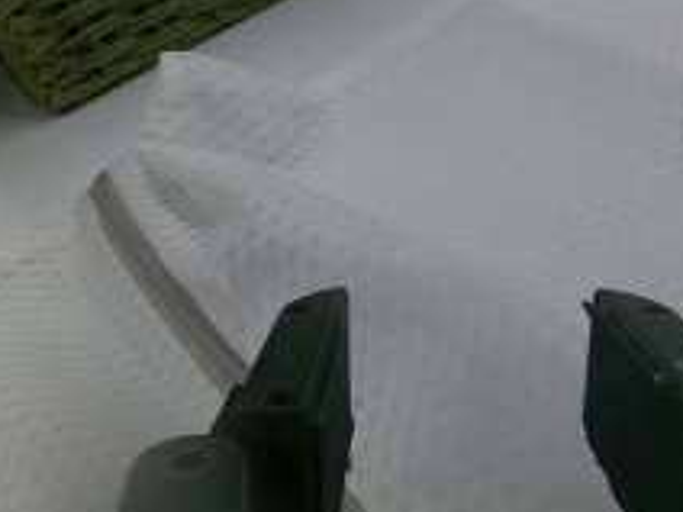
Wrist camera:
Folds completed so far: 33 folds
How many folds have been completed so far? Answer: 33 folds have been completed so far.
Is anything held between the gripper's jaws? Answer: No, the jaws are open with nothing held between them.
How far does the zipper @ (211, 352) lie from the point of view of this shot? Measure in inches. Answer: Roughly 8.3 inches
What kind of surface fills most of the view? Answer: Most of the view is filled by white, textured fabric.
What's farther from the viewpoint: point (275, 291) or point (230, 146)? Answer: Point (230, 146)
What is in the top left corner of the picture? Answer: It is the corner of a green woven item that looks like a basket.
